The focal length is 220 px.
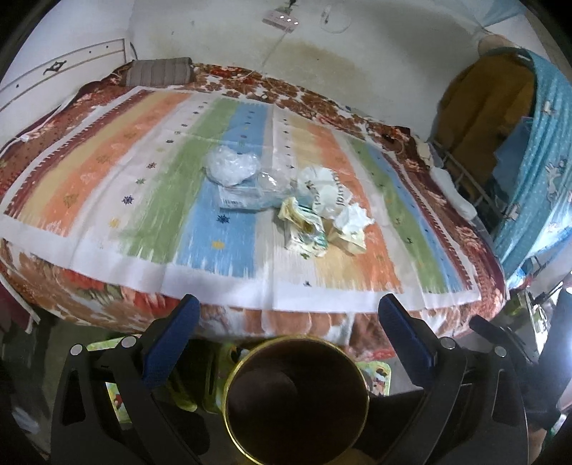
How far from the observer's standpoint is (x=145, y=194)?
33.7 centimetres

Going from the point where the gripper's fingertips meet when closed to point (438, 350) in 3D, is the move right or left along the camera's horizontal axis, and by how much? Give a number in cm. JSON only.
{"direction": "right", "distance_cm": 5.5}

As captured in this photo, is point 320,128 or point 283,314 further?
point 320,128

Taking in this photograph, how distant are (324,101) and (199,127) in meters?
0.821

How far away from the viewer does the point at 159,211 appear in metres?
0.328

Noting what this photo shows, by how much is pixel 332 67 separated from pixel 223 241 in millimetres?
1199

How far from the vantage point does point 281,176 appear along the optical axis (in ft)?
1.691

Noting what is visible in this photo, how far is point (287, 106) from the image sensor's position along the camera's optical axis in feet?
3.043

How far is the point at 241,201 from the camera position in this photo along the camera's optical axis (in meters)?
0.409

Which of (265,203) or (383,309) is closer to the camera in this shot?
(383,309)

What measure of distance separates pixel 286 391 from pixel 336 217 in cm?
43.9

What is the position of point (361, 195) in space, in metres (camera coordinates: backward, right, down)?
(-0.605, 0.210, -0.119)

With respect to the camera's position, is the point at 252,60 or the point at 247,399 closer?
the point at 247,399

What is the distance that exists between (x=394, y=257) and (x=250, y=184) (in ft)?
1.217

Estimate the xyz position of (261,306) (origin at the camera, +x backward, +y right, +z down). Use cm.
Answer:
(-30.0, -4.0, 10.0)

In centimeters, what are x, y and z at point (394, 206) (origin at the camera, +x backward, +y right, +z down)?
(-63.9, 33.4, -9.4)

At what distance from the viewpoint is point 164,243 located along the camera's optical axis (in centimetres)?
29.5

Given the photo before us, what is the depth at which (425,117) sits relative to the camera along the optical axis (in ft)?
3.682

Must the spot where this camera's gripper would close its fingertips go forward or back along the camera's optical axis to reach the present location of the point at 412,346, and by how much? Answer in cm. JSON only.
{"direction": "back", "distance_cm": 6.0}

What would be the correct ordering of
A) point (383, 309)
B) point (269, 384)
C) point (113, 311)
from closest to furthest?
point (383, 309)
point (113, 311)
point (269, 384)

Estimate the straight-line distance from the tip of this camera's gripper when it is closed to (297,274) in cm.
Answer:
21.6

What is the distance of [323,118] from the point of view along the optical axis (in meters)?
0.987

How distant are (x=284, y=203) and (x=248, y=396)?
44.4cm

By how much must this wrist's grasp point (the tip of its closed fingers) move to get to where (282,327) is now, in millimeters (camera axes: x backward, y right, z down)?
(-190, -11, 107)

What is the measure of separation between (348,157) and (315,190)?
0.416m

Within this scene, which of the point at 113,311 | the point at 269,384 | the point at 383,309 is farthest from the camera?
the point at 269,384

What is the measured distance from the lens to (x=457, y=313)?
0.445m
